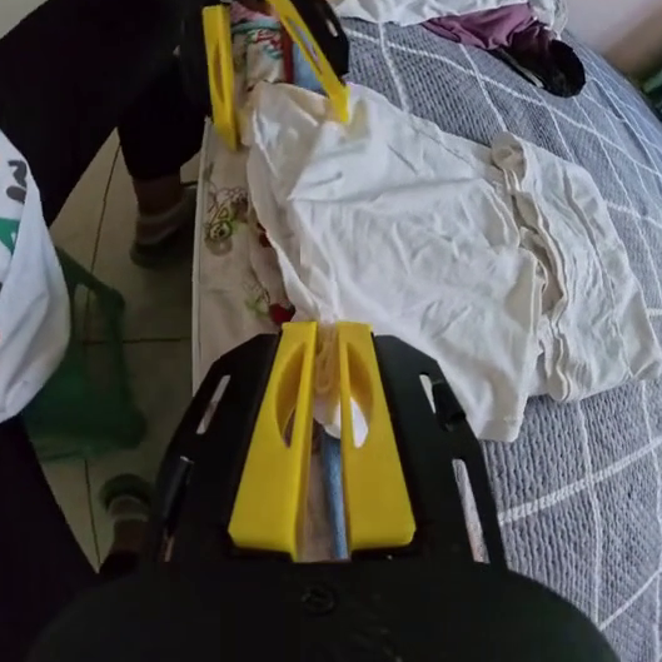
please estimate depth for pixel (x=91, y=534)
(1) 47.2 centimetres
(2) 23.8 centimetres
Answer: (1)
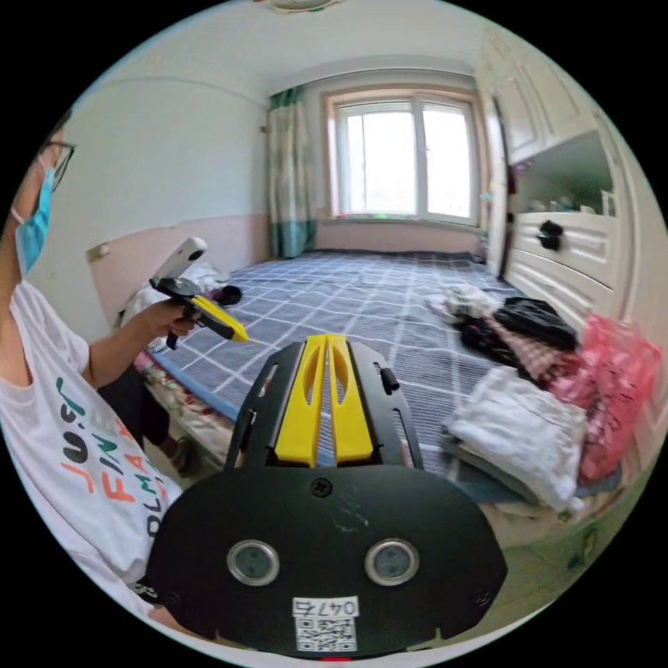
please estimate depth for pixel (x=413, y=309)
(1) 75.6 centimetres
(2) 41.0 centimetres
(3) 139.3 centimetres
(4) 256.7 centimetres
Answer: (1)
